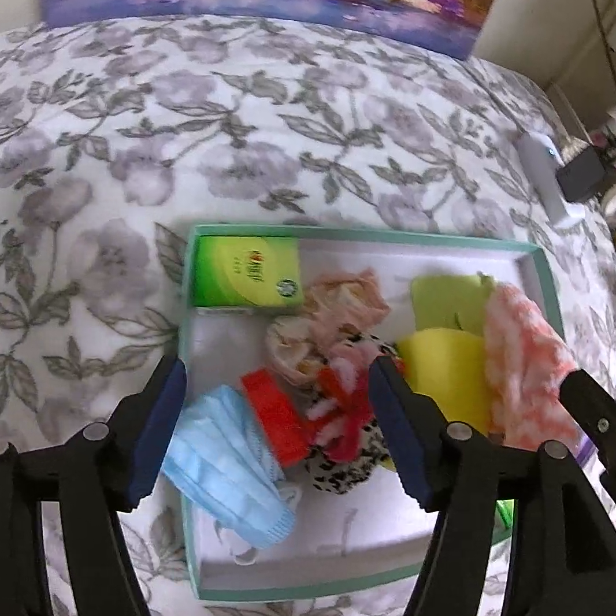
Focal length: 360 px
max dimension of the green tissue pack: 6.4 cm
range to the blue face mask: 15.0 cm
